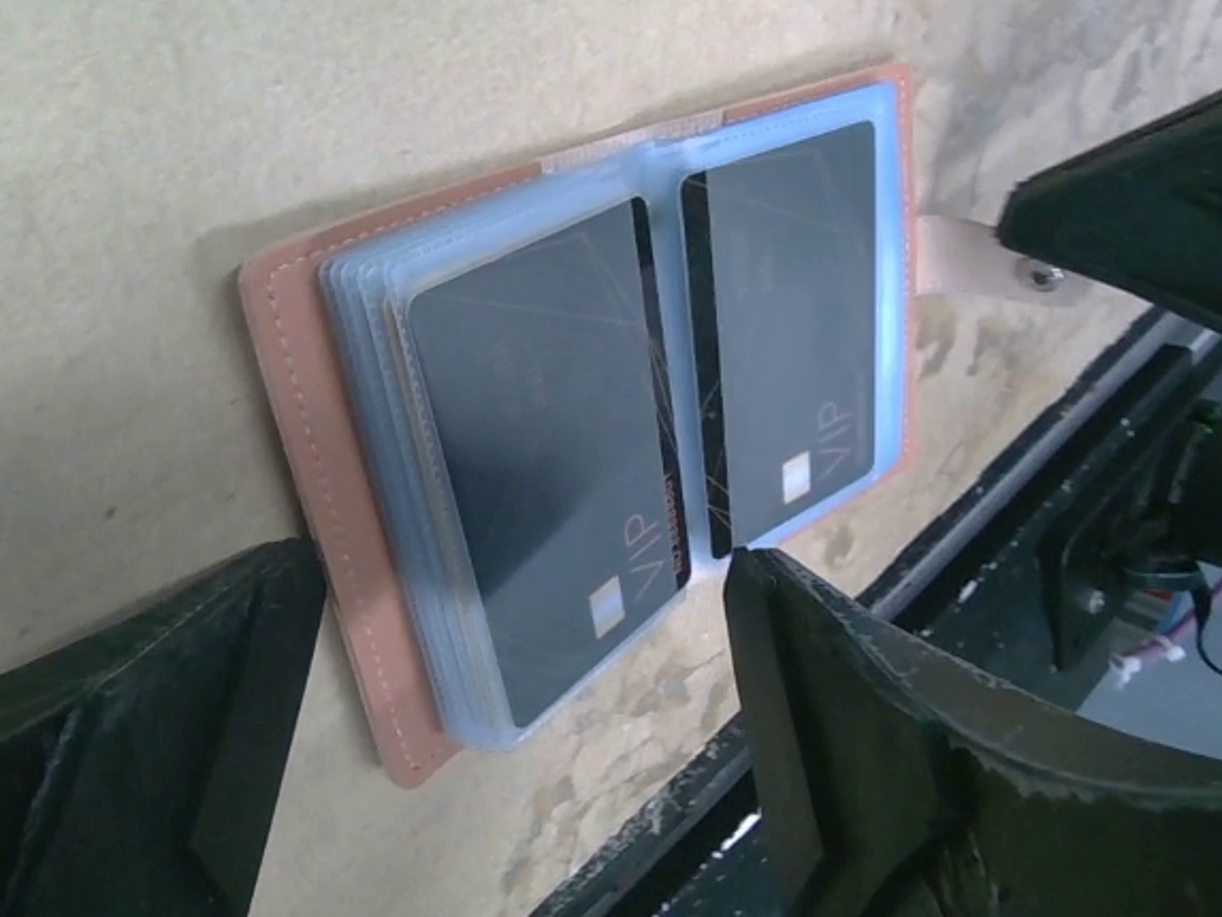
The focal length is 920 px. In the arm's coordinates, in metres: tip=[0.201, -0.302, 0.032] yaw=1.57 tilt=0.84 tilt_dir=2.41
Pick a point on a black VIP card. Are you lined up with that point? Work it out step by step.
Black VIP card: at (777, 212)
Spot straight below the gripper: (494, 548)
Error right in the image ≈ 0.068 m
Error up in the image ≈ 0.054 m
Image right, in the arm's axes = (cos(yaw), sin(yaw)) = (cos(1.57), sin(1.57)) = (0.001, 1.000)
Image up, in the arm's axes = (-sin(yaw), cos(yaw)) = (-1.000, 0.001)
Move = error right × image right + error up × image up = 0.068 × (0.001, 1.000) + 0.054 × (-1.000, 0.001) = (-0.054, 0.068) m
Target = tip + move = (0.201, -0.302) + (-0.054, 0.068) = (0.147, -0.234) m
Length of the move = √((-0.054)² + 0.068²) = 0.087 m
Lined up (within 0.02 m)? 0.087 ≥ 0.02, so no
